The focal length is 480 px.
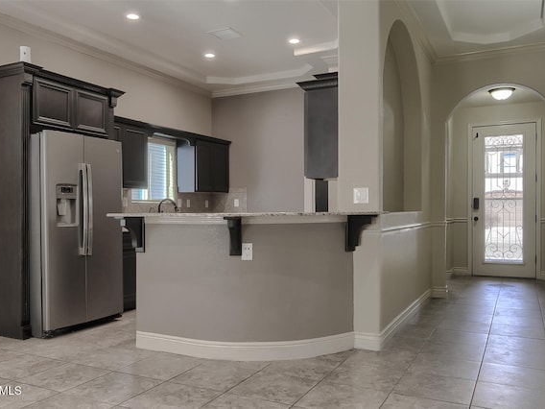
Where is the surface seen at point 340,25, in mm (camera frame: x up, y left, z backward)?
(1394, -526, -3729)

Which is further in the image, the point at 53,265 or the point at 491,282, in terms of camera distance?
the point at 491,282

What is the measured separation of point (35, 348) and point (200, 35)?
347 cm

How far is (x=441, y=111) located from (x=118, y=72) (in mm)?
3922

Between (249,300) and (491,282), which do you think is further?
(491,282)

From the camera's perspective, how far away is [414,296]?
15.8ft

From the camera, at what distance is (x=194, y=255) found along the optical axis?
344cm

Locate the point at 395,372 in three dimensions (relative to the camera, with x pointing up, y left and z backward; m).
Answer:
(-1.08, -0.80, -3.10)

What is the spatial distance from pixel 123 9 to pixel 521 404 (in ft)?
14.4

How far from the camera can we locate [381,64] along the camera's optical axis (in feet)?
12.1

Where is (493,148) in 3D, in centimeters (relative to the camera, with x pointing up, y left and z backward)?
(89, -351, -765)

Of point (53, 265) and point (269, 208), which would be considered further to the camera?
point (269, 208)

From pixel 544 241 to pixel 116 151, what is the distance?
20.8 feet

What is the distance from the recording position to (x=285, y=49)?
5708 millimetres

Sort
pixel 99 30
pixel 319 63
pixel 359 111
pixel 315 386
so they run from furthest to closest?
1. pixel 319 63
2. pixel 99 30
3. pixel 359 111
4. pixel 315 386

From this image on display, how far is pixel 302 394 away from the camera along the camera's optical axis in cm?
272

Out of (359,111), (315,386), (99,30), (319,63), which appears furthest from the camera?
(319,63)

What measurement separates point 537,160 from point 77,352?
685 centimetres

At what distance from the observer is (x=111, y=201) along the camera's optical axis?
4506 mm

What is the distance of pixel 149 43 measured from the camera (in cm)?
538

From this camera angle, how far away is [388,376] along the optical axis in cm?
301

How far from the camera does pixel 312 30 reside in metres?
5.12

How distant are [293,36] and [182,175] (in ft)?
8.23
